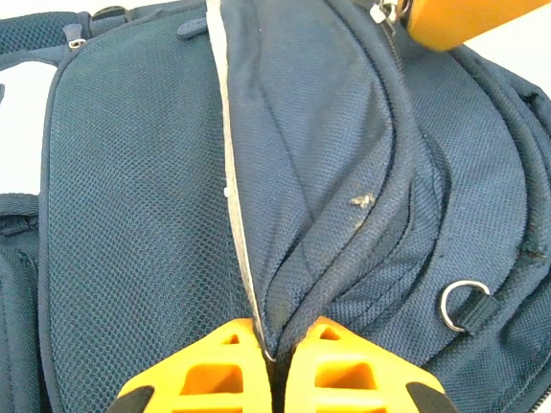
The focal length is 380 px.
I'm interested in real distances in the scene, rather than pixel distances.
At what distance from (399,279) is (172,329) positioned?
0.071 m

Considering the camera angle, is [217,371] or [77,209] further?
[77,209]

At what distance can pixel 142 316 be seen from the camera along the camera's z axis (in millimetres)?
115

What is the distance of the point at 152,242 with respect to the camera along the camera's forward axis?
12.5 cm

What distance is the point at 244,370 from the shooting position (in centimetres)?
6.8

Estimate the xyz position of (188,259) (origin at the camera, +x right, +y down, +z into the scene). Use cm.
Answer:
(-2.8, 1.7, 12.2)

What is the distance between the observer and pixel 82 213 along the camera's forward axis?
13.3cm

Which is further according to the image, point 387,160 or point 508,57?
point 508,57

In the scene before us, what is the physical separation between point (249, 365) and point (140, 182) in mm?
89

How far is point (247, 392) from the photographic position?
0.061 m

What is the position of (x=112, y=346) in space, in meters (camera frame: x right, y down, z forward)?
(-0.049, 0.042, 0.112)

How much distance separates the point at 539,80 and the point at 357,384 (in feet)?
1.062

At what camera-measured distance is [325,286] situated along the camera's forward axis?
0.082m

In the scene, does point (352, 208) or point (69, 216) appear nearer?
point (352, 208)

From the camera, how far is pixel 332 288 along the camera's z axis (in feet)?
0.268

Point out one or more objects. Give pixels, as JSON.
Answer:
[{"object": "metal D-ring", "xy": [464, 303]}]

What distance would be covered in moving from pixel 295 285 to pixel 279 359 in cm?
1.7

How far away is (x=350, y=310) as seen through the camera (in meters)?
0.113
